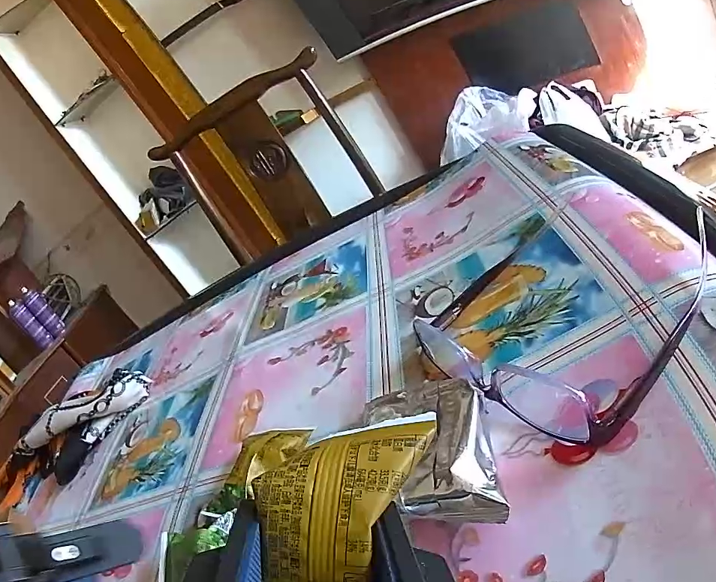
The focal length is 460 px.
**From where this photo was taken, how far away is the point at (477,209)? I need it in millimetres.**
384 millimetres

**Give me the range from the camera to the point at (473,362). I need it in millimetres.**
215 millimetres

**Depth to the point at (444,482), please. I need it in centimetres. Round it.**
16 centimetres

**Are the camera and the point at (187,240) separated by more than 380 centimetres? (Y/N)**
N

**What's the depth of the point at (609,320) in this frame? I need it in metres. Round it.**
0.21 metres

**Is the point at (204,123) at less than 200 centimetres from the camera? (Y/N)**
Y

